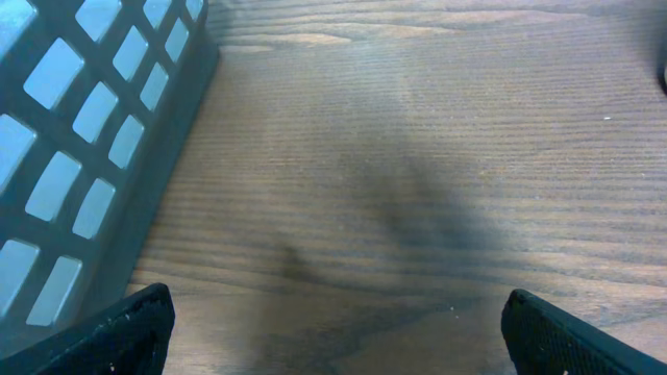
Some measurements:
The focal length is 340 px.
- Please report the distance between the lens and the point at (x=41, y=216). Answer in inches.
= 5
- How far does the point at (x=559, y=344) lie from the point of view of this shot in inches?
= 3
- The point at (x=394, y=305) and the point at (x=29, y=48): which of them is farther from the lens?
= point at (x=394, y=305)
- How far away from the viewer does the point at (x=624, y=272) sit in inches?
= 6
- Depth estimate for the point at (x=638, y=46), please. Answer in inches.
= 8
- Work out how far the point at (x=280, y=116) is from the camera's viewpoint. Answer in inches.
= 9
